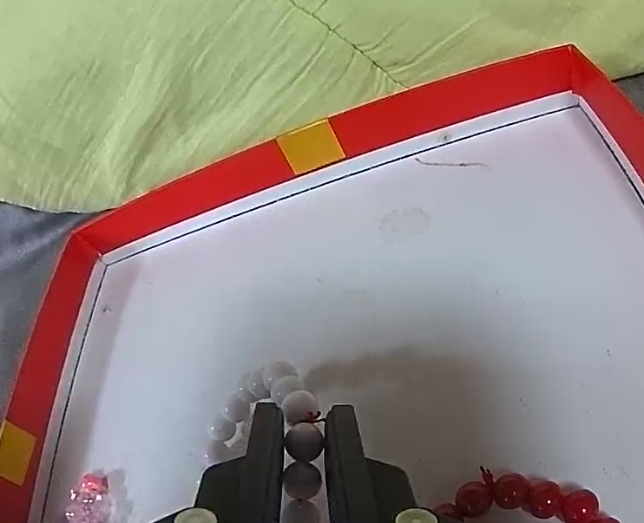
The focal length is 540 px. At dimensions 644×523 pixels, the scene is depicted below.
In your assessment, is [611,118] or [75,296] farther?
[75,296]

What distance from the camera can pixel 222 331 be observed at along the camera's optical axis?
0.212 m

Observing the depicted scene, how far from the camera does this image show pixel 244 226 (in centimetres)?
24.9

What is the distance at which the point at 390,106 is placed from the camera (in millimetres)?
219

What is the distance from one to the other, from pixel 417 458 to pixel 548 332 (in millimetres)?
55

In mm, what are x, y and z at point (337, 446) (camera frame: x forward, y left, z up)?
(103, -3, -37)

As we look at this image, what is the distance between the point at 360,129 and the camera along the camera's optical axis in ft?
0.746

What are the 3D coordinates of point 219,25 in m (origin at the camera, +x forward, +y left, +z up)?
(0.244, 0.050, 0.118)

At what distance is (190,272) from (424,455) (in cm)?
14.6

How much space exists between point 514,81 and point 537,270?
8.8cm

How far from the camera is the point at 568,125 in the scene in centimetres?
20.1

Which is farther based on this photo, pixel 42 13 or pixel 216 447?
pixel 42 13

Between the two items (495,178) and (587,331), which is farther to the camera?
(495,178)

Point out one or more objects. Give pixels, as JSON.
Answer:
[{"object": "white bracelet", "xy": [303, 443]}]

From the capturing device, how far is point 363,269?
0.201 meters

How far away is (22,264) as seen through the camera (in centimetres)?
38.0

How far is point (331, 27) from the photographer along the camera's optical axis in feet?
0.779

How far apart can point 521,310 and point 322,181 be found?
0.116 meters
